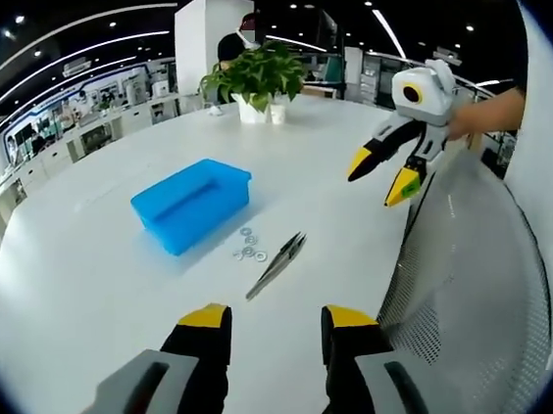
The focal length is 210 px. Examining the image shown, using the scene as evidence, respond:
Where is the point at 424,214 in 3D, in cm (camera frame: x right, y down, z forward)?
(27.1, 1.2, 31.1)

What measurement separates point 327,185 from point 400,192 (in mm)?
207

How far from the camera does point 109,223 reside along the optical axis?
29.4 cm

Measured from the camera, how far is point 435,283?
7.16 inches

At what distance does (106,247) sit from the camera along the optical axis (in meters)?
0.249

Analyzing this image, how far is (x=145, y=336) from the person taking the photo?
6.07 inches

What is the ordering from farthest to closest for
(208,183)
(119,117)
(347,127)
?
1. (119,117)
2. (347,127)
3. (208,183)

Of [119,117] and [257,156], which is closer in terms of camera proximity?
[257,156]

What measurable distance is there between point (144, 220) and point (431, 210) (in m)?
0.460

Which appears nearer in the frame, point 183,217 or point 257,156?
point 183,217

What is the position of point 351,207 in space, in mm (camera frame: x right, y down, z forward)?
(129, -1, 340)

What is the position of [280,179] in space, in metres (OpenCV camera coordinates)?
(0.009, -0.055, 0.410)

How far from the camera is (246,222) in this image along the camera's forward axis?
0.306m

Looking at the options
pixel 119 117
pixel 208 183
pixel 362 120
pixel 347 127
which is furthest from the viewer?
pixel 119 117

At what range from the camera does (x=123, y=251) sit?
0.247 meters

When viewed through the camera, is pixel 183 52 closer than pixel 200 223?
No

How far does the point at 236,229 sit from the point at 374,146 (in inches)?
8.62

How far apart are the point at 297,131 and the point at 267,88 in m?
0.189

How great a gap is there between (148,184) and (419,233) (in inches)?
21.57

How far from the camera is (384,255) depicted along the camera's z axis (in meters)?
0.251

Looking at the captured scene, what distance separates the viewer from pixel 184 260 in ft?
0.799

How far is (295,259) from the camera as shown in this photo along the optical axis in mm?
251

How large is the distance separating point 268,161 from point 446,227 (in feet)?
1.294
